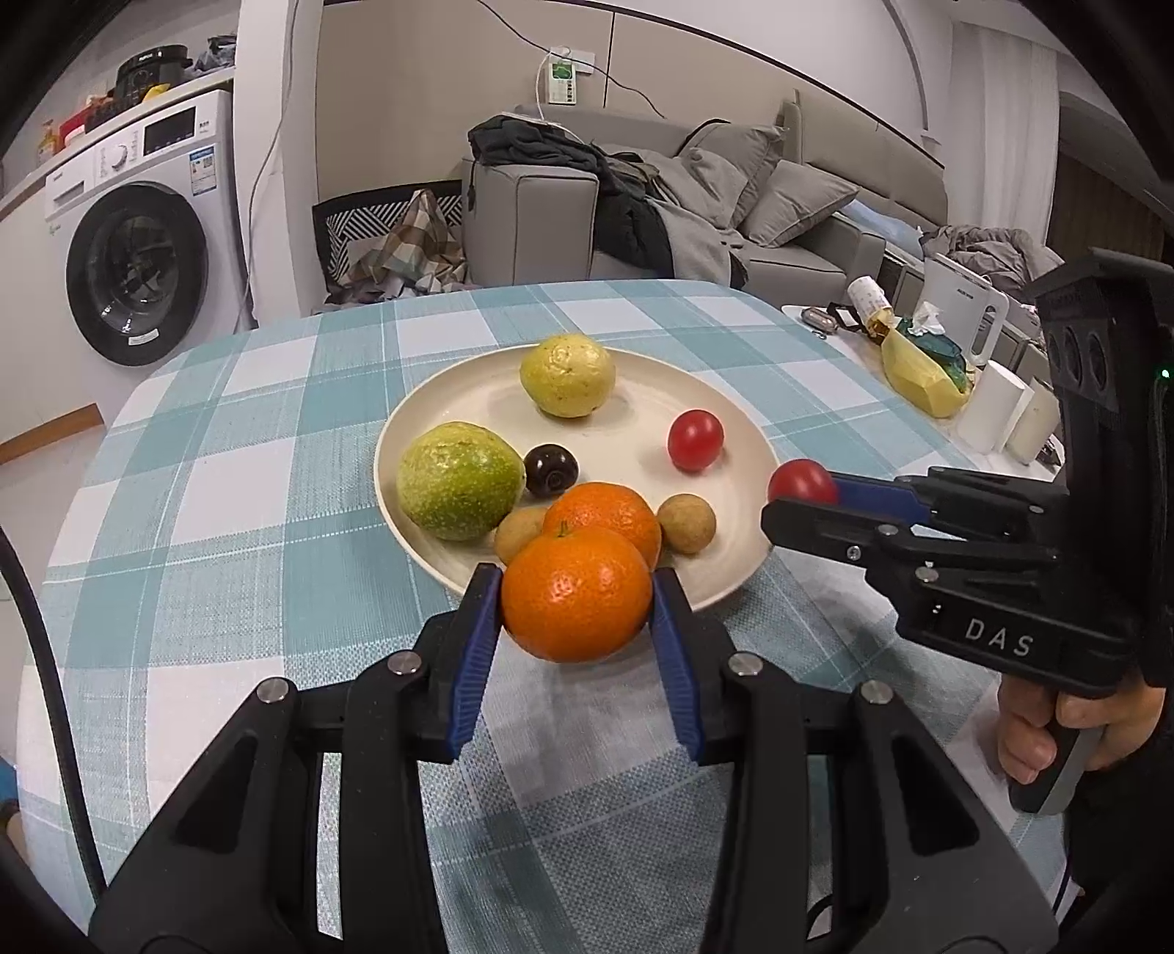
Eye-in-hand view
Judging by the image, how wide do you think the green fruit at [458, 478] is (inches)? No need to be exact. Measured across, the green fruit at [458, 478] comes to 2 inches.
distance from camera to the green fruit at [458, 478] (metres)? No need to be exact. The range from the camera to the green fruit at [458, 478] is 0.16 metres.
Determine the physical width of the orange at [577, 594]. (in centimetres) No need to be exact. Width-wise, the orange at [577, 594] comes in at 4 centimetres.
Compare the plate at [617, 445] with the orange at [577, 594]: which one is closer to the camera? Of the orange at [577, 594] and the plate at [617, 445], the one nearer the lens is the orange.
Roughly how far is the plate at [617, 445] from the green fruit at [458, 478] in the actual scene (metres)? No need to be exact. The straight-line distance between the plate at [617, 445] and the green fruit at [458, 478] is 0.11 metres.
